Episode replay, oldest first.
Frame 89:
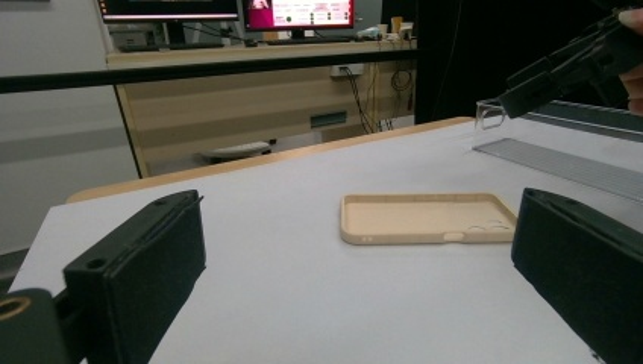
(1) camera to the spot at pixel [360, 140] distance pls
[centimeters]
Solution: ~65.3 centimeters
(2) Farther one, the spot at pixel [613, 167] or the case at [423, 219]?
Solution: The spot at pixel [613, 167]
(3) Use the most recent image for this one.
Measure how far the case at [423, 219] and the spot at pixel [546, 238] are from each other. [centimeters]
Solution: ~25.4 centimeters
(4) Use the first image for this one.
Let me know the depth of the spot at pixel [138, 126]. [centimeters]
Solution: ~133.1 centimeters
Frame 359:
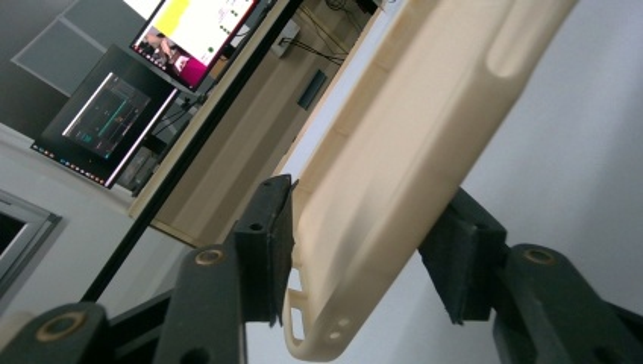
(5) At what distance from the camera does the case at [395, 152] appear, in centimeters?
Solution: ~10.7 centimeters
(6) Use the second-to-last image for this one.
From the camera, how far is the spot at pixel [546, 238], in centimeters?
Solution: ~8.2 centimeters
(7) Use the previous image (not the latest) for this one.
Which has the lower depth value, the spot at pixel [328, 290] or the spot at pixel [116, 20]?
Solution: The spot at pixel [328, 290]
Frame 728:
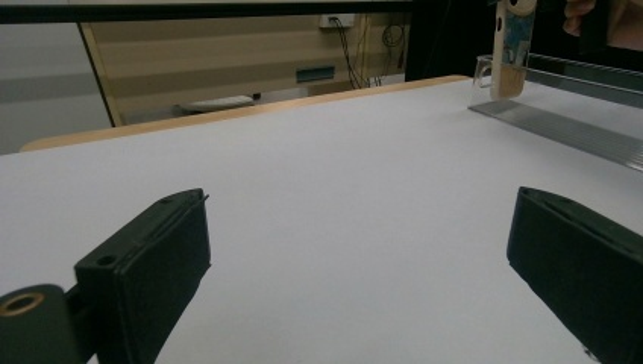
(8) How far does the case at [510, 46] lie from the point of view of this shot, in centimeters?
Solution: ~42.2 centimeters
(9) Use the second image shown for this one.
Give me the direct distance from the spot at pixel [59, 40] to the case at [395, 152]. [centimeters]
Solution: ~275.5 centimeters
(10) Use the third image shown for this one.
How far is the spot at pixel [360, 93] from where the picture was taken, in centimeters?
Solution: ~60.8 centimeters
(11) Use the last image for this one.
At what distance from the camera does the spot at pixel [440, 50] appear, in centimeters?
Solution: ~146.1 centimeters
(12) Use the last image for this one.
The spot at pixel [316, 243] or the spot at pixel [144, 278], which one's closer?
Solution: The spot at pixel [144, 278]
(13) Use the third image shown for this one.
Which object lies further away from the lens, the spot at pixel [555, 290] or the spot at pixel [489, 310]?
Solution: The spot at pixel [489, 310]
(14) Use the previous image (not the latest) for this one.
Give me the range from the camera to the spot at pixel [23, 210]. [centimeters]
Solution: ~114.4 centimeters
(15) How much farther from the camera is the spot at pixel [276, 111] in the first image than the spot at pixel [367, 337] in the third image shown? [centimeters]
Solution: 140.2 centimeters
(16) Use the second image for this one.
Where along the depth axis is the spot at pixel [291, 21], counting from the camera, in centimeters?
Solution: ~152.9 centimeters
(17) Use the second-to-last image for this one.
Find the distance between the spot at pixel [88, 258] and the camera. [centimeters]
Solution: ~122.7 centimeters
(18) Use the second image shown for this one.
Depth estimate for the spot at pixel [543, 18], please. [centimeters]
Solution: ~6.4 centimeters
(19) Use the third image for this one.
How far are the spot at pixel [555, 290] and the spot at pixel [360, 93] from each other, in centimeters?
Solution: ~56.0 centimeters
